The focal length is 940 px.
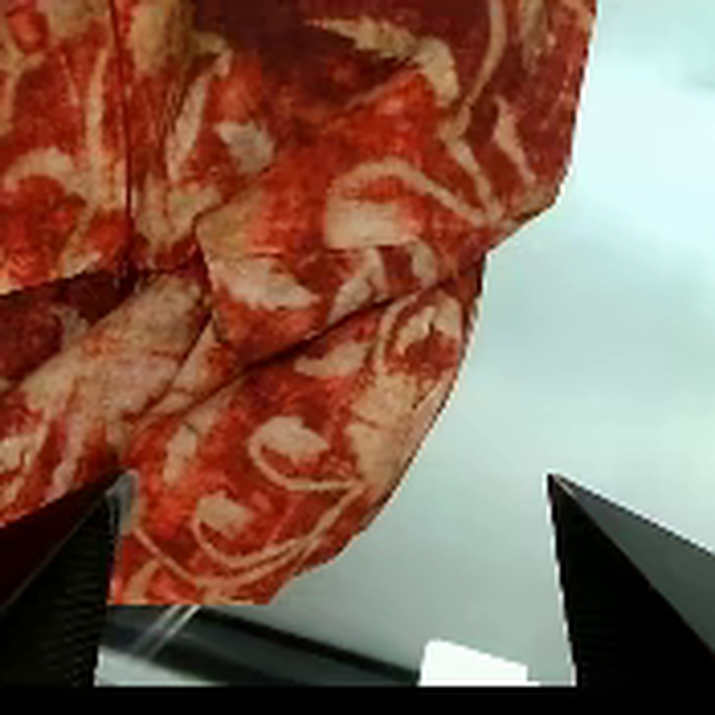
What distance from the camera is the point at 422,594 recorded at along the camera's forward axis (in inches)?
12.53

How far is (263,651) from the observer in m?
0.336

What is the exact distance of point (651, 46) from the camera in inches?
10.72

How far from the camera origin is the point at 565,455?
29.7 cm

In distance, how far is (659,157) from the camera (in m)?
0.275

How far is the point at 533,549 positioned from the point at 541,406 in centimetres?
4.8

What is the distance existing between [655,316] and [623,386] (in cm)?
2.3

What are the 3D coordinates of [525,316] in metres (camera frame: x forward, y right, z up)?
(0.294, 0.052, 0.013)

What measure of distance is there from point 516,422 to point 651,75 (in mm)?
110

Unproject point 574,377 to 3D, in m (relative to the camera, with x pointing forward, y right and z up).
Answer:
(0.292, 0.067, -0.006)

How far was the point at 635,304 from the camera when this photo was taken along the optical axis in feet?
0.931

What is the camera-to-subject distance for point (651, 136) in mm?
275

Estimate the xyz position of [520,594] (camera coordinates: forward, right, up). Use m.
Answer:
(0.309, 0.054, -0.078)

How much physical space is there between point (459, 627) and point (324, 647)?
0.167 feet

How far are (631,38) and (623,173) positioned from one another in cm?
3.7

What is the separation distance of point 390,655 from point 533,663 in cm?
4.9

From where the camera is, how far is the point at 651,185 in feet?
0.909

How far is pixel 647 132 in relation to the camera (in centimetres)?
27.5
